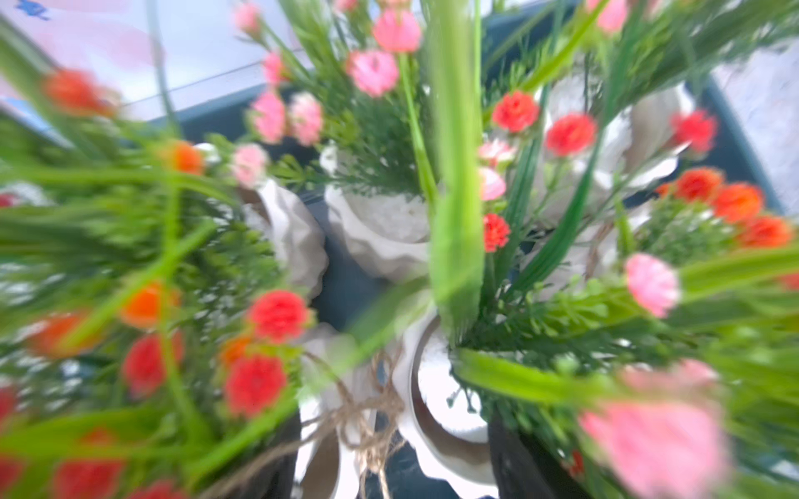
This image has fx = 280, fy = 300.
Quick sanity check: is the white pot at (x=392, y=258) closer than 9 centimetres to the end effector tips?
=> Yes.
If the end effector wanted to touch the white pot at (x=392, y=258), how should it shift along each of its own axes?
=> Left 0.1 centimetres / up 2.6 centimetres / forward 5.6 centimetres.
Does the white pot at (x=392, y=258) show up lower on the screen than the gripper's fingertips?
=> No.
